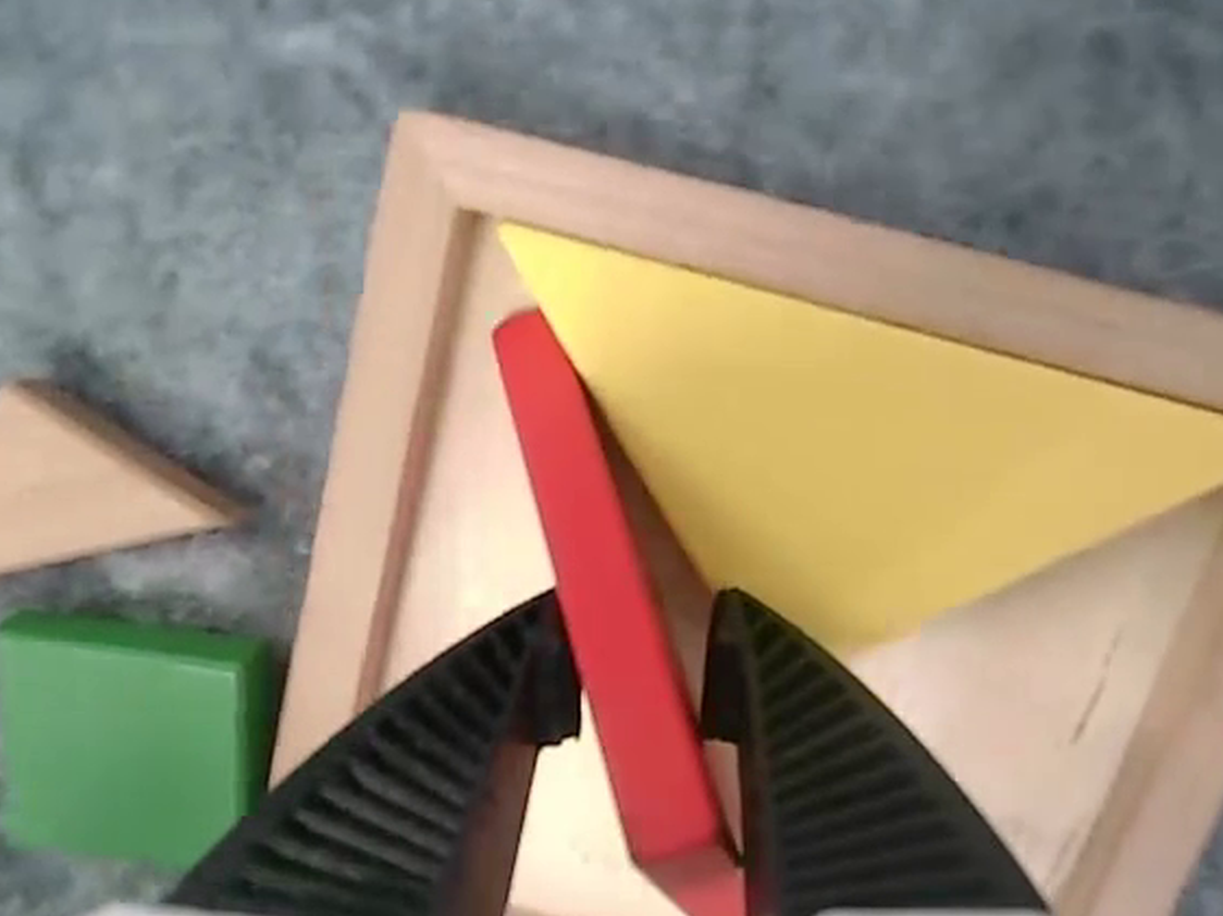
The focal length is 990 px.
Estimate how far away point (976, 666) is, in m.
0.14
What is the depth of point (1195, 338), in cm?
11.8
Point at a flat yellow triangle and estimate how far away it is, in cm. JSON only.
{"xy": [882, 458], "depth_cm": 12.4}
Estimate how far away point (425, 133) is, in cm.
12.4
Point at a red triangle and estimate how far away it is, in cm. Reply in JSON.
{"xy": [601, 536], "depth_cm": 11.6}
